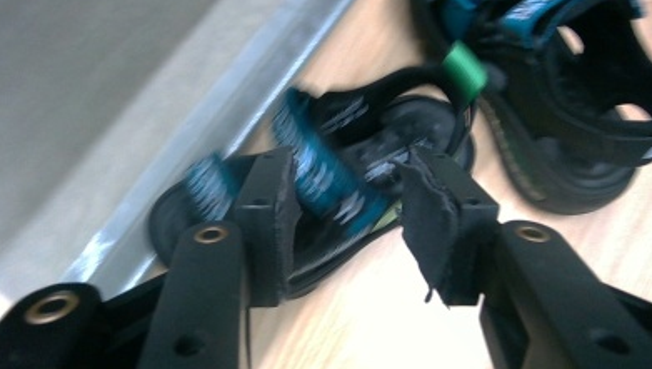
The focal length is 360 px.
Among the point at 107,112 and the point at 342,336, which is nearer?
the point at 342,336

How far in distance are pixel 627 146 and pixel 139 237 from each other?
0.867 feet

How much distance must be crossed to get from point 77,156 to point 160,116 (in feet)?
0.189

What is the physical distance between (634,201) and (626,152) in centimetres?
9.5

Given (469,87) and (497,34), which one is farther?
(497,34)

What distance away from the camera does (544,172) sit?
8.22 inches

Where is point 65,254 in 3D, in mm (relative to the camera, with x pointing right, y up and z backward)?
(-157, -42, -217)

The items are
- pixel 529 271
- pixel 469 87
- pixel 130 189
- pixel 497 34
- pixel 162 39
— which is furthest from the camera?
pixel 162 39

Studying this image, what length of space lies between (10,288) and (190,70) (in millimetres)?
171

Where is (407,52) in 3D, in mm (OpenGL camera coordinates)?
(57, 93, -254)

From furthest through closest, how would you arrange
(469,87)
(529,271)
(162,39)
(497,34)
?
(162,39) > (497,34) > (469,87) > (529,271)

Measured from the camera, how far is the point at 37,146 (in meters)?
0.231

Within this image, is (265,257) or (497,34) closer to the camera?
(265,257)

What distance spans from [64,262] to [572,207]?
0.307 m

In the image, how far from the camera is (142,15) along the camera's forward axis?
253 millimetres

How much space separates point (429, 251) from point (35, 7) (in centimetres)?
31.2

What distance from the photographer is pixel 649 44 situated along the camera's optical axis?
26.1 cm

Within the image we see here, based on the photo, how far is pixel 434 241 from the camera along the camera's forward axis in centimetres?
9.0

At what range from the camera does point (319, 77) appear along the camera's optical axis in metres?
0.248

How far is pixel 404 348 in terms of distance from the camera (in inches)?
8.34

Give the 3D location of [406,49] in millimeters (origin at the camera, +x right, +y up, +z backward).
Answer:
(56, 95, -255)

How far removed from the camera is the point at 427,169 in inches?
3.83

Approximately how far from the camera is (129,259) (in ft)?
0.714
